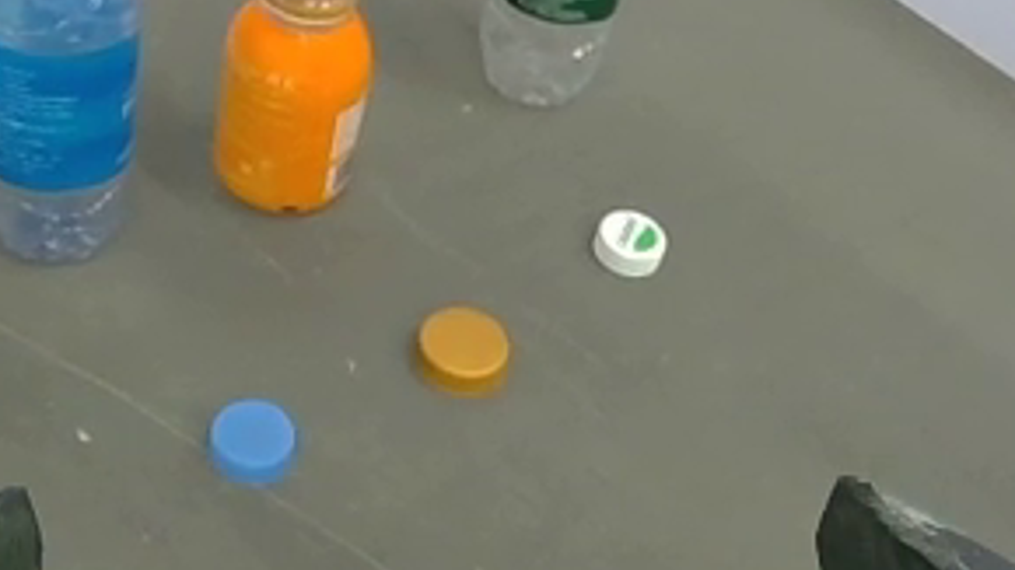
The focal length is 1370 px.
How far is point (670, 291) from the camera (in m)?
0.630
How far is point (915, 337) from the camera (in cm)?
63.9
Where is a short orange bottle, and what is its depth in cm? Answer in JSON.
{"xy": [299, 54], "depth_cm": 56.0}
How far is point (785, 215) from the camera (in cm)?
68.2
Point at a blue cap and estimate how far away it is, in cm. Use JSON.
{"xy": [250, 438], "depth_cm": 52.5}
